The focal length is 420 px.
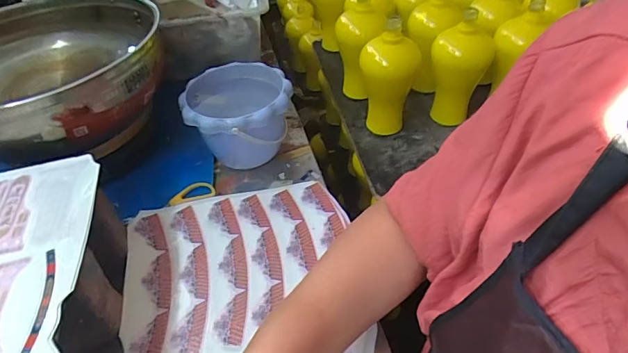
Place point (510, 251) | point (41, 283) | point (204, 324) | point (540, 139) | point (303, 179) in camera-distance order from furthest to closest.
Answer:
point (303, 179) → point (204, 324) → point (41, 283) → point (510, 251) → point (540, 139)

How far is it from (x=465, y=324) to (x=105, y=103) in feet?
1.53

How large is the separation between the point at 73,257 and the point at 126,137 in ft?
0.87

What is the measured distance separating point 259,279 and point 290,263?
4.3 cm

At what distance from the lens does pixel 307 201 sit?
587mm

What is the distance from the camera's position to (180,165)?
2.195 feet

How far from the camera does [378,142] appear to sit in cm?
78.8

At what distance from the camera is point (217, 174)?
0.65m

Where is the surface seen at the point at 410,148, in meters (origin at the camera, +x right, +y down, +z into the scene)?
(0.178, -0.052, 0.770)

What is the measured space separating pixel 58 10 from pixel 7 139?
0.30 m

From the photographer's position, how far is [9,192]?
444mm

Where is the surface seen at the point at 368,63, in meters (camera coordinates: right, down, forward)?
(0.096, -0.199, 0.733)

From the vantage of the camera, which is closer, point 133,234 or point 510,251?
point 510,251

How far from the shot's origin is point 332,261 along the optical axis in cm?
36.5

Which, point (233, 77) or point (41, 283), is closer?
point (41, 283)

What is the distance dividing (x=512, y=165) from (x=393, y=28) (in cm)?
47.1

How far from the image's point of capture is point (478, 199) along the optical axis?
279mm

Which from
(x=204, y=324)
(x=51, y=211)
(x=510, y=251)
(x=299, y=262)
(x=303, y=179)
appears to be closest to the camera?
(x=510, y=251)

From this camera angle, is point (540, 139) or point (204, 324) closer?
point (540, 139)

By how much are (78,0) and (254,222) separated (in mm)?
474

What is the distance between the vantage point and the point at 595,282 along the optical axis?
21.5cm

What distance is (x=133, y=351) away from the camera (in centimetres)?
44.8

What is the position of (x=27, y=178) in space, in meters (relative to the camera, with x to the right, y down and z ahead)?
(-0.315, 0.003, 0.458)
